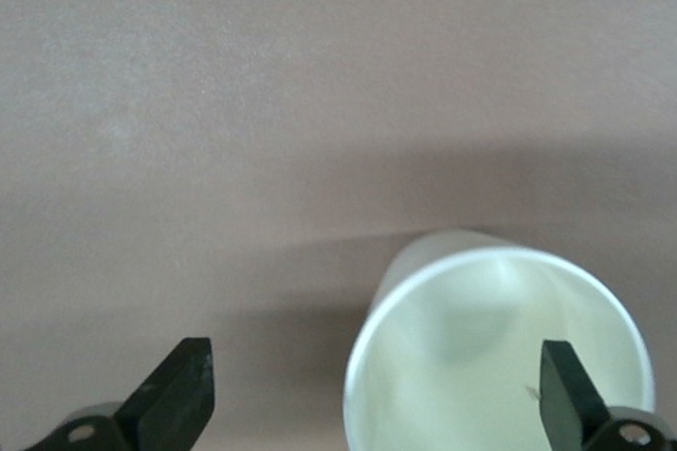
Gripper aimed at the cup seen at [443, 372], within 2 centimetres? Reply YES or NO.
NO.

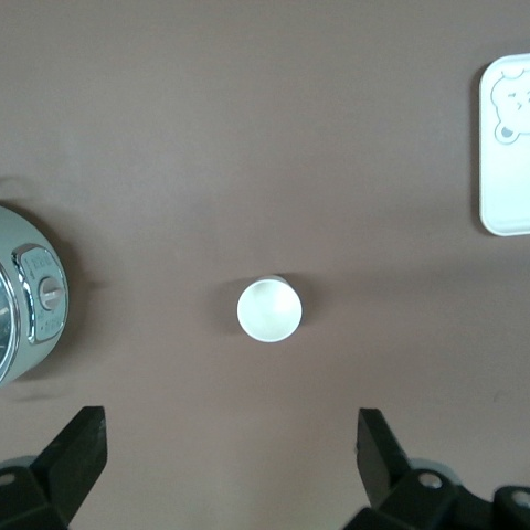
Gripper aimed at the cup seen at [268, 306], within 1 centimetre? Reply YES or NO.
NO.

